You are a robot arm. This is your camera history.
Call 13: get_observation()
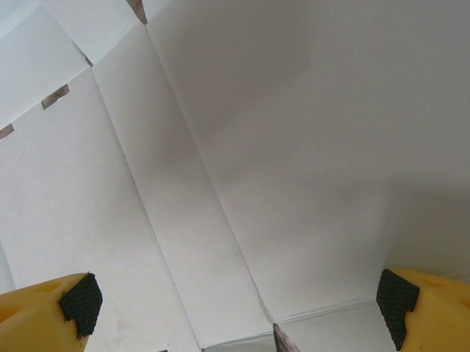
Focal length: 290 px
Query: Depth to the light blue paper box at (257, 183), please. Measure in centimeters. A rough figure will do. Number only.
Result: 12
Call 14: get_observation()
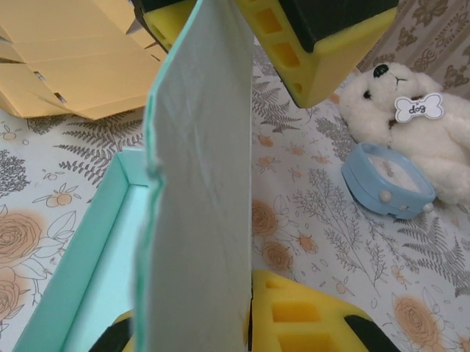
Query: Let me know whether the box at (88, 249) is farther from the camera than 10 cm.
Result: yes
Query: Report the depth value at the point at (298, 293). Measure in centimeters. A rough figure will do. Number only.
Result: 7
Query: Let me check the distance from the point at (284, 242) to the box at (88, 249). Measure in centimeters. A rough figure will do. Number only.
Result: 16
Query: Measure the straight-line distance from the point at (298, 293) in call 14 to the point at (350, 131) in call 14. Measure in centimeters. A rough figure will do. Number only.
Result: 40
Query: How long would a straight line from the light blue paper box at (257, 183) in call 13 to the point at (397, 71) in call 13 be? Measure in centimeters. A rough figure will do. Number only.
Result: 6
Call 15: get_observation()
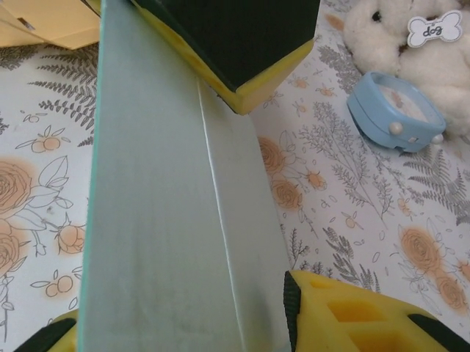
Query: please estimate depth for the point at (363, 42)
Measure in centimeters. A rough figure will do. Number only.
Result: 38
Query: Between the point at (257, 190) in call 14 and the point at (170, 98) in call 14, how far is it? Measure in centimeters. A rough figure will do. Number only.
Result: 25
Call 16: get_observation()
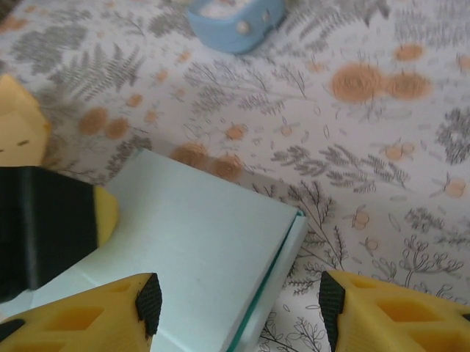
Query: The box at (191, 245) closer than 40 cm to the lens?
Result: yes
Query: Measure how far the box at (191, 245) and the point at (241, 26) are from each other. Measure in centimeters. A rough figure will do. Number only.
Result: 21
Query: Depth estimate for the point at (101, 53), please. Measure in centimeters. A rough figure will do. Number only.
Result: 39
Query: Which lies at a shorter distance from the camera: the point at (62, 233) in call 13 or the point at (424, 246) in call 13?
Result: point at (424, 246) in call 13
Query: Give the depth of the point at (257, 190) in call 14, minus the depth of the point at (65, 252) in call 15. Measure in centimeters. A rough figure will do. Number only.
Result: 13
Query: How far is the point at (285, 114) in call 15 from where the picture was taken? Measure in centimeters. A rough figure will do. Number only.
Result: 30
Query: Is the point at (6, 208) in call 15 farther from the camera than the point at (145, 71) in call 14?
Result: no
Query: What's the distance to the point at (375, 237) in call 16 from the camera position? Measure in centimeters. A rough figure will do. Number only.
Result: 20
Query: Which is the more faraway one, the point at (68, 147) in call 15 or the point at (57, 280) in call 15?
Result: point at (68, 147) in call 15
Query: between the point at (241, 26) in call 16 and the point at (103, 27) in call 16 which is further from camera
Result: point at (103, 27) in call 16
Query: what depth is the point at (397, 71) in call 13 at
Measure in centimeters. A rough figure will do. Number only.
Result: 9
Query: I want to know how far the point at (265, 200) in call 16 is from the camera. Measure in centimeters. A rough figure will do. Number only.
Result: 19
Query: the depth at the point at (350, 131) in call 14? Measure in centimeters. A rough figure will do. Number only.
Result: 43
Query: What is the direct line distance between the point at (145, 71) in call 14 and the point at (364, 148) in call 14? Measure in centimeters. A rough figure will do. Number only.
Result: 29
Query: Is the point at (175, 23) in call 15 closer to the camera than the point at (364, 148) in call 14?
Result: yes
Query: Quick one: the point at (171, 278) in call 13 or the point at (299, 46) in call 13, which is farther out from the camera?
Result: point at (171, 278) in call 13
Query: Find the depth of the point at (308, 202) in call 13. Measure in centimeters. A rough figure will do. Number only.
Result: 11
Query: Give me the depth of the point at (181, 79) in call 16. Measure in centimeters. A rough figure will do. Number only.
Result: 33
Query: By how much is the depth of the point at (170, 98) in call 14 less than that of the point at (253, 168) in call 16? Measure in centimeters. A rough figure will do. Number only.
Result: 20
